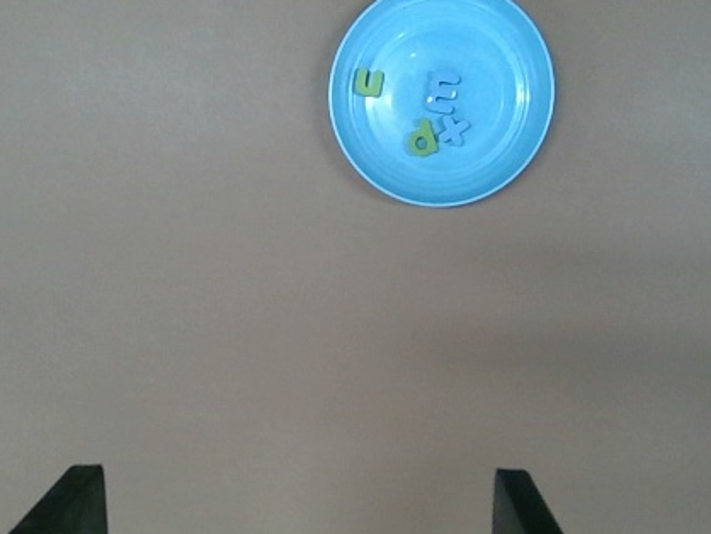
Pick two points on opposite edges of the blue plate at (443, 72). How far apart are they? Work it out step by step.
Physical span ≈ 20.0 cm
Edges: (329, 92), (553, 92)
Span in pixels = 553 - 329 = 224 px
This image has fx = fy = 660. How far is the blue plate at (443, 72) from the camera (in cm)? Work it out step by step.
Distance = focal length · physical span / span in pixels = 660 · 20.0 / 224 = 58.9 cm
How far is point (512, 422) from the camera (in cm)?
65.6
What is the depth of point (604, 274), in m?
0.627
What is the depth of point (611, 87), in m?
0.600
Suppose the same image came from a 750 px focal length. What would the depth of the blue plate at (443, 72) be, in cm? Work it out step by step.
Distance = focal length · physical span / span in pixels = 750 · 20.0 / 224 = 67.0 cm
